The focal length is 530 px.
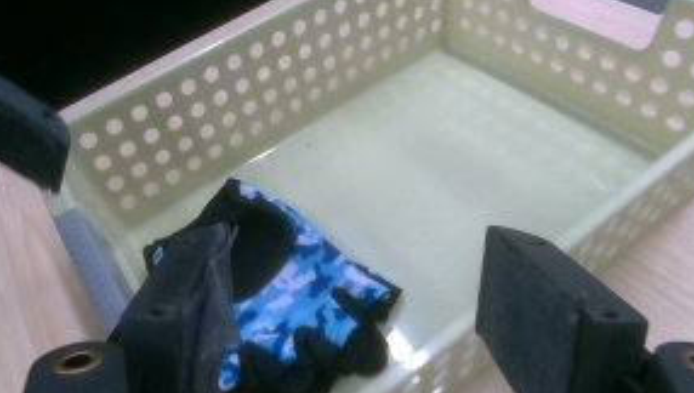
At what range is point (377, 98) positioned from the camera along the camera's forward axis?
0.37 meters

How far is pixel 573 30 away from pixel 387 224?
0.15m

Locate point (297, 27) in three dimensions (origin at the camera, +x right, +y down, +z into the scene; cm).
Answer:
(-3.0, -9.8, 31.1)

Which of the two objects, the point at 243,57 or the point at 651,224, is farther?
the point at 243,57

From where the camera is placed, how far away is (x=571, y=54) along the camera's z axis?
0.32 meters

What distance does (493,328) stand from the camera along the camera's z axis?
96 millimetres

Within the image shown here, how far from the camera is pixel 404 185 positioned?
31.1 cm

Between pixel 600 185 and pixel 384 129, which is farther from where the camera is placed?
pixel 384 129

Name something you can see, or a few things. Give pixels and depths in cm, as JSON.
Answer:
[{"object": "pale yellow perforated basket", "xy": [644, 59], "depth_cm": 29.0}]

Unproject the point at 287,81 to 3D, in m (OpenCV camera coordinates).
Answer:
(-0.037, -0.070, 0.327)

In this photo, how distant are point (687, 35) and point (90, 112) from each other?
29.4 cm

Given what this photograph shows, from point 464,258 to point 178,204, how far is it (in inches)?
6.81

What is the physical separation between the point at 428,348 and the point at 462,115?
0.710 feet

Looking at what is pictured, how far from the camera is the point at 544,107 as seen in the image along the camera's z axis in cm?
34.0

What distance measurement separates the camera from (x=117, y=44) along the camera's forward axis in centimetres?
95.8

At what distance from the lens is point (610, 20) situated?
1.282 ft

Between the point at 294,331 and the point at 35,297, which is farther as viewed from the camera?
the point at 35,297

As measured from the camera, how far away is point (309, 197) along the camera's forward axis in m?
0.31
